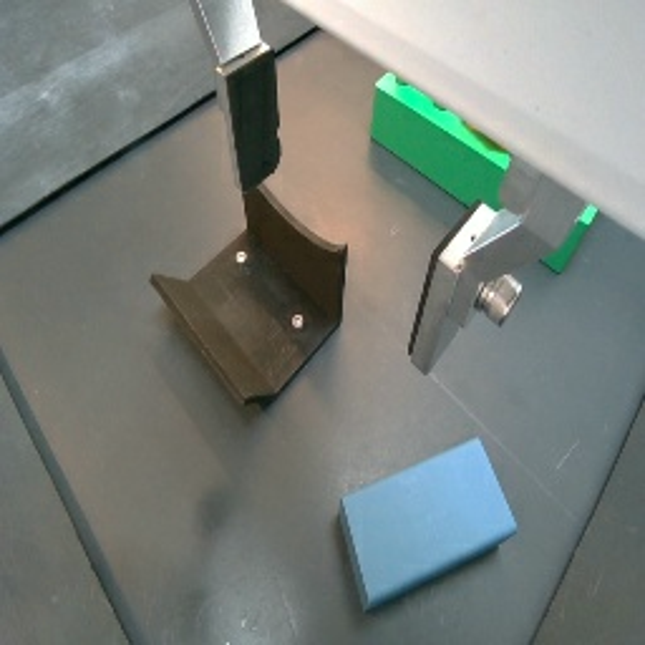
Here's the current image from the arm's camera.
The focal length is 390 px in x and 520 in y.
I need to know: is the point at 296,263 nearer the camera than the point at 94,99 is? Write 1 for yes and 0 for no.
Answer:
1
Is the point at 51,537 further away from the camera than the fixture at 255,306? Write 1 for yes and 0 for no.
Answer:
0
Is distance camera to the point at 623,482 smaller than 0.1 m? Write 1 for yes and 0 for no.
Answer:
0
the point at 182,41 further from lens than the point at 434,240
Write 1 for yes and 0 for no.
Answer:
1
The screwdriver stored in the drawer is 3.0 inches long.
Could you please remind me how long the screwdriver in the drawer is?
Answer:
The screwdriver in the drawer is 3.0 inches long.
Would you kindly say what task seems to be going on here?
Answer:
A gripper seems to be positioned over a work surface to handle the parts placed on it.
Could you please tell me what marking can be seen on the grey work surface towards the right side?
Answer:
Thin, light scratch lines
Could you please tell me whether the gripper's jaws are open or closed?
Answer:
The gripper's jaws are open.
